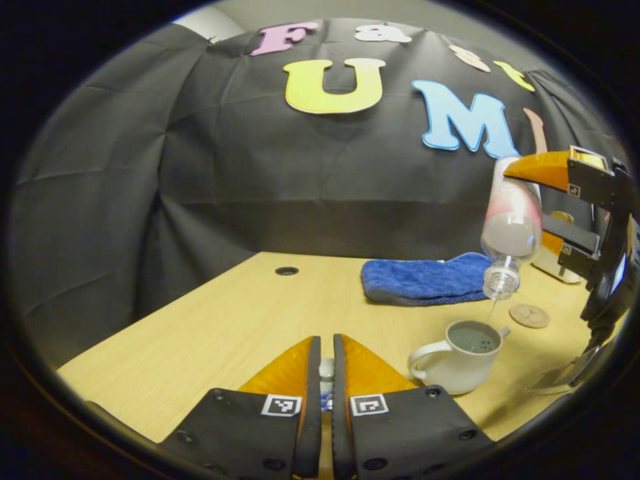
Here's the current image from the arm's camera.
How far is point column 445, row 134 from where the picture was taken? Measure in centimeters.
Somewhere near 51.7 centimeters.
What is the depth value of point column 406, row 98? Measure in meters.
Approximately 0.513 meters.
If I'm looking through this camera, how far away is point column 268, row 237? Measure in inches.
I'd estimate 26.9 inches.
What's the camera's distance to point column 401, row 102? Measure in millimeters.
Roughly 520 millimeters from the viewpoint.
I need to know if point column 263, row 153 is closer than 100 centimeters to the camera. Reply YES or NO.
YES
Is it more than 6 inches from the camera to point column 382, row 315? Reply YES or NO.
YES
